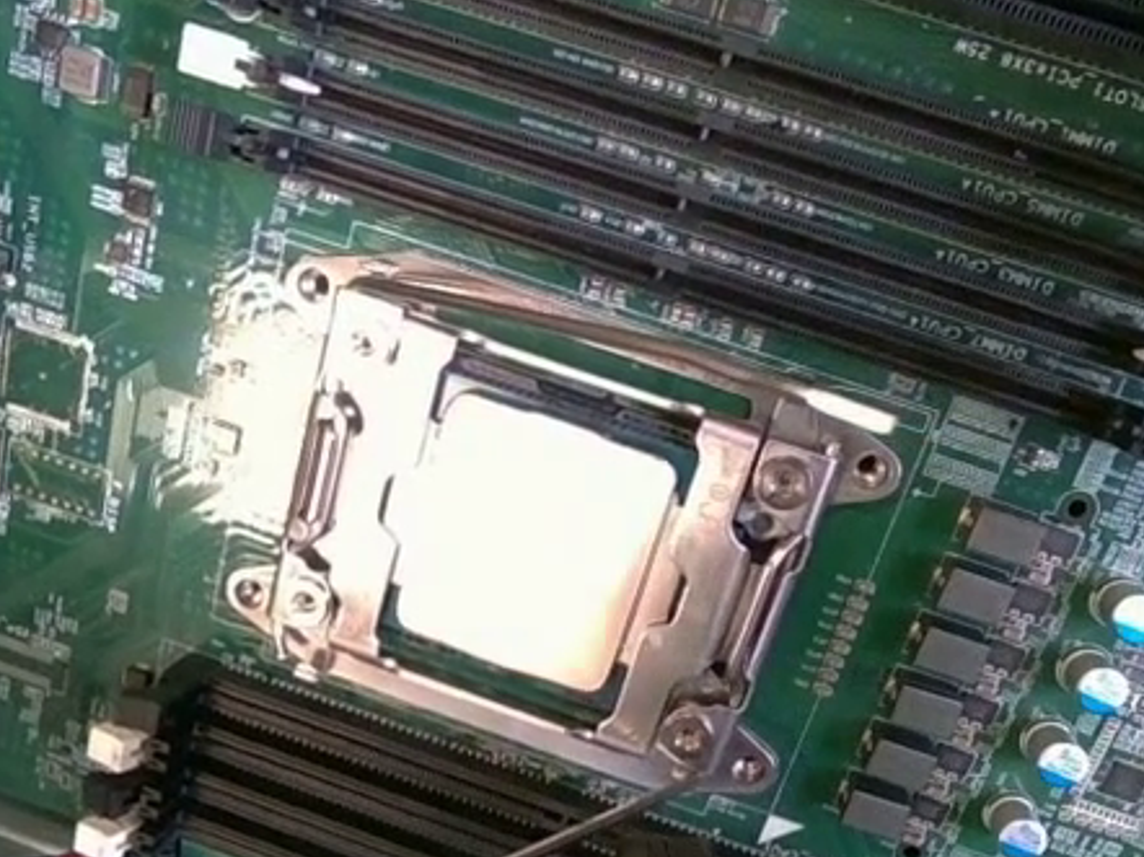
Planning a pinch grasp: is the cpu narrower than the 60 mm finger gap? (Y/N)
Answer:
Y
